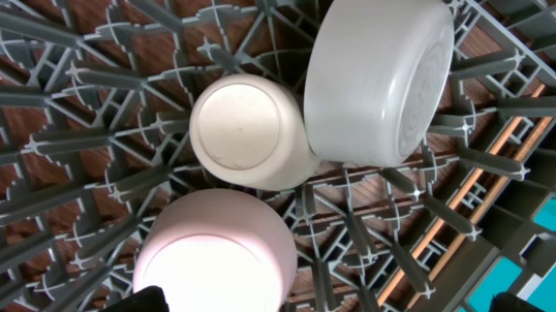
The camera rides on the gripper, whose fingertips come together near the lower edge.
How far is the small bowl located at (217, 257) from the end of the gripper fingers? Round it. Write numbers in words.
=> Fourteen centimetres
